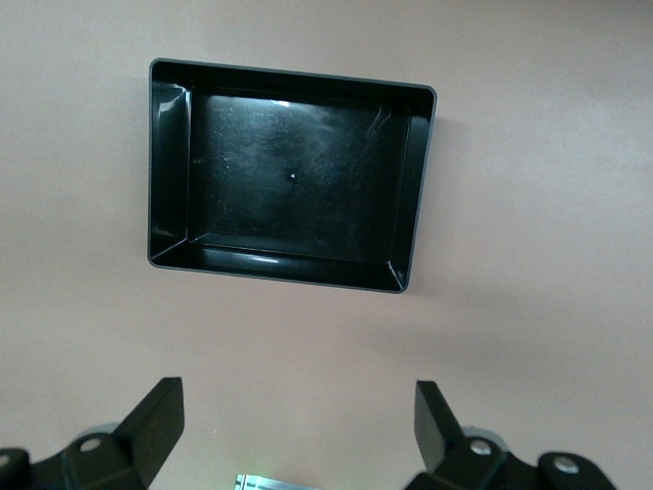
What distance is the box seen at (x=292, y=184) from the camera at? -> Roughly 55.3 cm from the viewpoint.
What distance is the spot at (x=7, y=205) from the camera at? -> Roughly 57.1 cm from the viewpoint.
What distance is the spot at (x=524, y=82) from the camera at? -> Roughly 51.8 cm from the viewpoint.
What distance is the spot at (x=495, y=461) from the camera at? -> Roughly 9.9 cm from the viewpoint.
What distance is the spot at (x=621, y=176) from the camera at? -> Roughly 53.8 cm from the viewpoint.
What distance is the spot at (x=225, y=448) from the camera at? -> Roughly 64.5 cm from the viewpoint.
